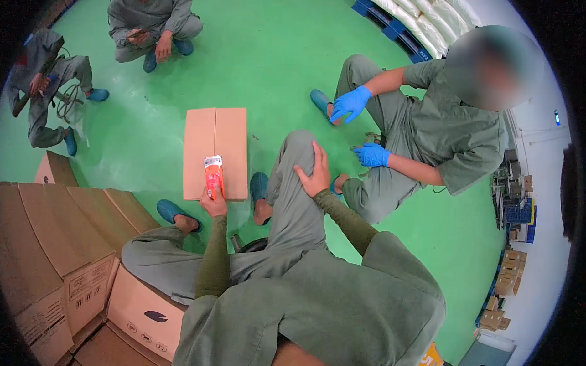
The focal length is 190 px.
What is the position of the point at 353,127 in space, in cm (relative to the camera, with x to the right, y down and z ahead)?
(38.6, -35.7, 115.3)

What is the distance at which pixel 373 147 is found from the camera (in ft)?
2.508

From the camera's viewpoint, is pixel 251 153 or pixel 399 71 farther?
pixel 251 153

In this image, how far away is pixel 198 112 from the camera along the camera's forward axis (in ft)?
2.154

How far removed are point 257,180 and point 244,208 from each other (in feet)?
0.535

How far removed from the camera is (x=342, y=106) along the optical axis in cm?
70.1

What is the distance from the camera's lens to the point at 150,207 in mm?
781

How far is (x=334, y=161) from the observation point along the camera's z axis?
43.13 inches

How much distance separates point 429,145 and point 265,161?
78.0 centimetres

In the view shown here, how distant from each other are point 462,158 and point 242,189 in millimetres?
832

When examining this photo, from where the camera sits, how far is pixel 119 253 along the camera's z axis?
38.8 centimetres

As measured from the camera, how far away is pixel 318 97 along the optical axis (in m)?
1.126

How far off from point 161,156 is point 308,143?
755 millimetres

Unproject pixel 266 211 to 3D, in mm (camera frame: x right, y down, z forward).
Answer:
(-122, 132, 875)

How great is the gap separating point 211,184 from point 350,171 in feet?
2.640

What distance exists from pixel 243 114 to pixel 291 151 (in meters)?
0.284

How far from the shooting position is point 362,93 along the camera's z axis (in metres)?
0.651

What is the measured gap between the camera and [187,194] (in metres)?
0.630

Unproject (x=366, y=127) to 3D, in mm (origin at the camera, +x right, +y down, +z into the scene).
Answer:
(493, -372, 1197)
